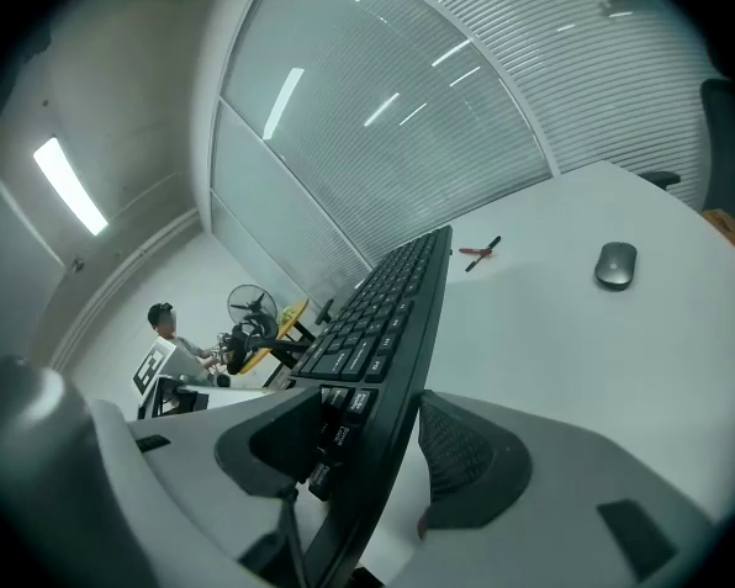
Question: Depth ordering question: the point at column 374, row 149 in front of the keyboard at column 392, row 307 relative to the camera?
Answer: no

